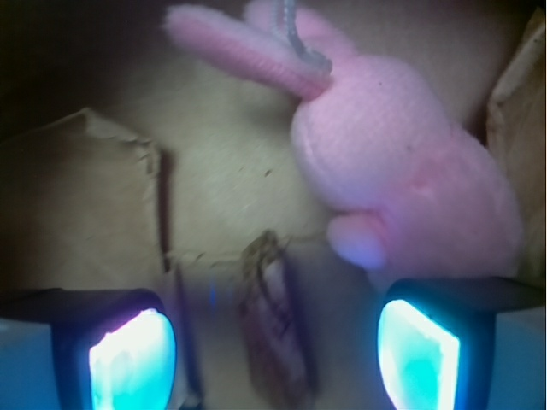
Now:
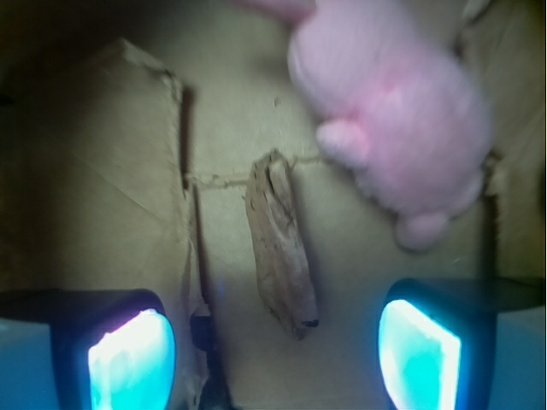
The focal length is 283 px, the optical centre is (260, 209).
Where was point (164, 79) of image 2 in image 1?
[138, 150]
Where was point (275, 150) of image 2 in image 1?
[268, 235]
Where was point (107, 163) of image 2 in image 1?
[77, 234]
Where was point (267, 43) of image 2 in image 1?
[257, 105]
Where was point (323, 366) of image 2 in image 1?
out of view
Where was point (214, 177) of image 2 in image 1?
[199, 255]
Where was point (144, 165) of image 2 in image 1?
[119, 239]
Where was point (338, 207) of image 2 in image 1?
[336, 292]
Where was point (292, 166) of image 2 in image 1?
[286, 245]
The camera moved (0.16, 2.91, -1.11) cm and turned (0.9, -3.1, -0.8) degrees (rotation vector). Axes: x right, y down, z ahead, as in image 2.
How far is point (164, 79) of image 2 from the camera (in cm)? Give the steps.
In image 1: (138, 150)
Lens distortion: small
Corrected for the turn = (138, 150) rotated by (-0.9, 3.1, 0.8) degrees = (157, 154)
Parallax in y = 154 - 79 = 75 px
Pixels from centre = 154 - 209 = -55 px
Depth = (focal length * move down - pixels from centre * move ahead) / parallax = (283 * 2.91 - (-55) * (-1.11)) / 75 = (823.53 - 61.05) / 75 = 762.48 / 75 = 10.2 cm
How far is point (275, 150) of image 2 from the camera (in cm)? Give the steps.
In image 1: (268, 235)
Lens distortion: small
Corrected for the turn = (268, 235) rotated by (-0.9, 3.1, 0.8) degrees = (283, 240)
Parallax in y = 240 - 150 = 90 px
Pixels from centre = 240 - 209 = 31 px
Depth = (focal length * move down - pixels from centre * move ahead) / parallax = (283 * 2.91 - 31 * (-1.11)) / 90 = (823.53 - (-34.41)) / 90 = 857.94 / 90 = 9.5 cm
